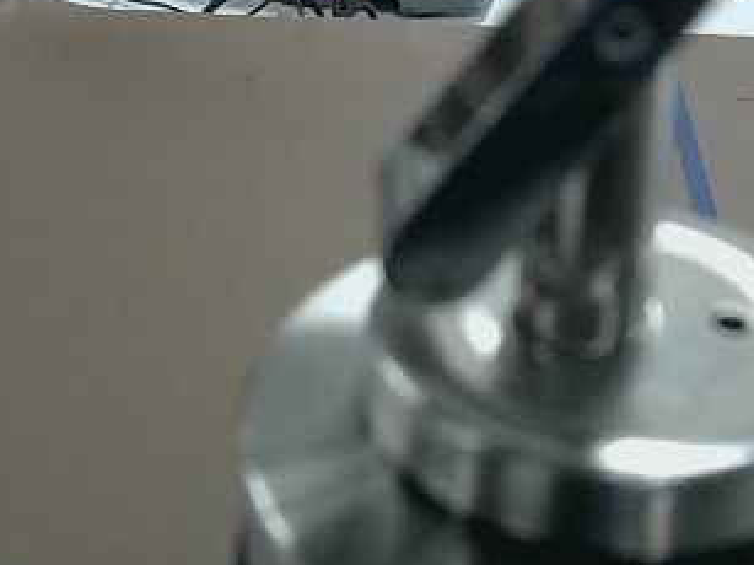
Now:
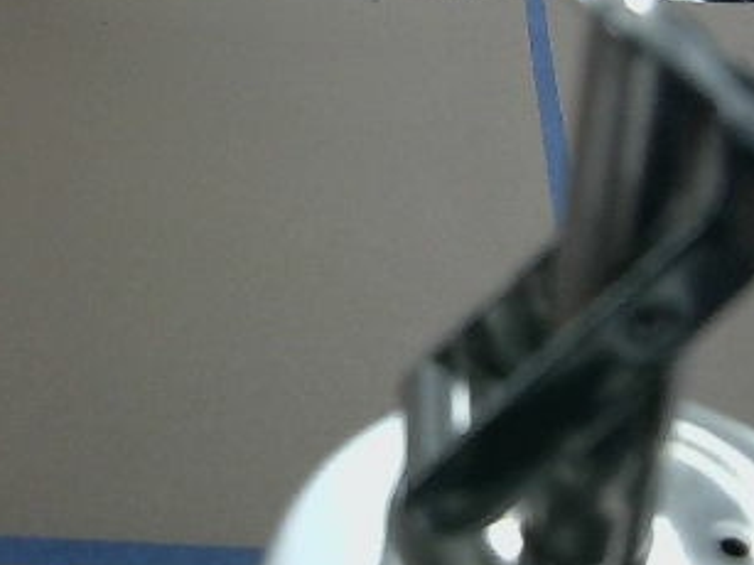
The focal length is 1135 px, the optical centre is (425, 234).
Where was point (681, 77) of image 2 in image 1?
moved
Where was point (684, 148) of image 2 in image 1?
moved
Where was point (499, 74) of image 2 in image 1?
hidden
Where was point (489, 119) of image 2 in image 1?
hidden
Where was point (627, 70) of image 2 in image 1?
moved
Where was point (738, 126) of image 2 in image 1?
moved
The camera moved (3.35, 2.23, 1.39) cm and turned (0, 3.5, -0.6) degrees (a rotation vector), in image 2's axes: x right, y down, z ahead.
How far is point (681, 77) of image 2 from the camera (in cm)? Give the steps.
Match in image 1: it moved, so can't triangulate
Estimated depth: about 12.7 cm
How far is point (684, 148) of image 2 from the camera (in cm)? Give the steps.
Match in image 1: it moved, so can't triangulate
Estimated depth: about 13.0 cm
